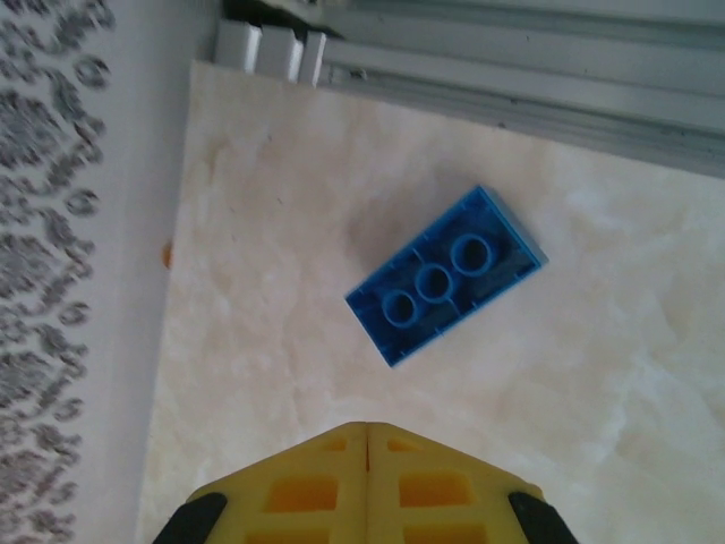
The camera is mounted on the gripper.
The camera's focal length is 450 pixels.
The true length of the small blue plastic brick, not its pixel size, is 6.4 centimetres.
To grasp the small blue plastic brick, the gripper must open about 3.1 centimetres.
From where the picture was taken, the small blue plastic brick is about 14.9 centimetres away.
